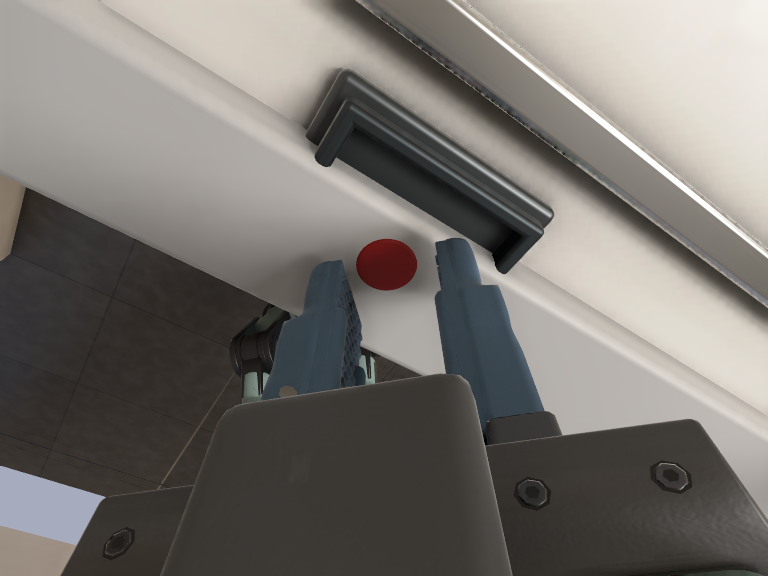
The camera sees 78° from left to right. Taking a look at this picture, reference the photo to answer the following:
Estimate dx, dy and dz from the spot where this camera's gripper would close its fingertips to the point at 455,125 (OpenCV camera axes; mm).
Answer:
(20, -54, 1)

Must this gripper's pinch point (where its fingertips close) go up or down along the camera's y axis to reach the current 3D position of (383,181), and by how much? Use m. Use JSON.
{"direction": "up", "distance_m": 0.036}

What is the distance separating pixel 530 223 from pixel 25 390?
1.843m

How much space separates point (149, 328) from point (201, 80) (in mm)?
1395

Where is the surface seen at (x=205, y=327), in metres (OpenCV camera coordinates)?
(-0.517, 0.114, 1.372)

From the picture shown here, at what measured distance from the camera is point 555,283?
19.6 centimetres

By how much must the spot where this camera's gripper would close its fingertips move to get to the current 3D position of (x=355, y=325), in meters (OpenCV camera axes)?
(-0.013, 0.013, -0.003)

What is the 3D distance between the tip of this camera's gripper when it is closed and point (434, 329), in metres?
0.035

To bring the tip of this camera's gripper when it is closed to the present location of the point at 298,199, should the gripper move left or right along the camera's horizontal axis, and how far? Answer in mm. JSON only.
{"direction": "left", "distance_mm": 32}

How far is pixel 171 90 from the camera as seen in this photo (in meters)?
0.133

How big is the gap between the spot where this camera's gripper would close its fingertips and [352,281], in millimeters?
20

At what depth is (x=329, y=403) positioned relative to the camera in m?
0.055

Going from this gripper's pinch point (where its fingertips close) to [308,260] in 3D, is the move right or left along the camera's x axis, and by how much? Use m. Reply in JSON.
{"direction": "left", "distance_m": 0.031}

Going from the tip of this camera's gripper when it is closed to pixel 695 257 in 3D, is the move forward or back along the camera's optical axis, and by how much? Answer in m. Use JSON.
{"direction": "forward", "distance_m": 0.031}

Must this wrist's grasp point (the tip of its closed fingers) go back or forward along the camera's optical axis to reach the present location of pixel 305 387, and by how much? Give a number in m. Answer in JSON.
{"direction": "back", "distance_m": 0.054}

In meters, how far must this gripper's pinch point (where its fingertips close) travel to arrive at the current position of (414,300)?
0.020

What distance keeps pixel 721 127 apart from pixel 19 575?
264.4cm

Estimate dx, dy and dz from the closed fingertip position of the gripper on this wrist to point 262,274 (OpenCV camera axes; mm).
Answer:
(-47, -4, 11)

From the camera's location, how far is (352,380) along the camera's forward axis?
13.4cm

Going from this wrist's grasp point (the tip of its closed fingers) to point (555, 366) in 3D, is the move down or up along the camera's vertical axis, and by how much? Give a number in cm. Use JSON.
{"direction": "down", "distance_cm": 3.3}
